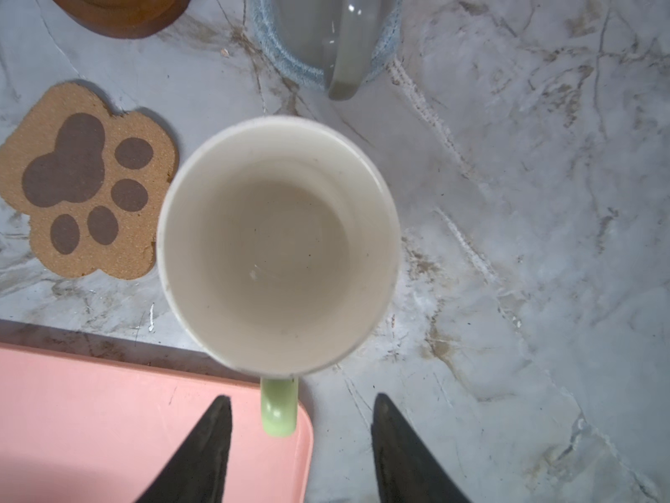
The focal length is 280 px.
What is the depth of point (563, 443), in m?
0.225
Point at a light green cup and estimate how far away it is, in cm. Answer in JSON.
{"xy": [278, 244], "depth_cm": 19.2}
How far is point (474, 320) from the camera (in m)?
0.215
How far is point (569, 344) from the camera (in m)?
0.219
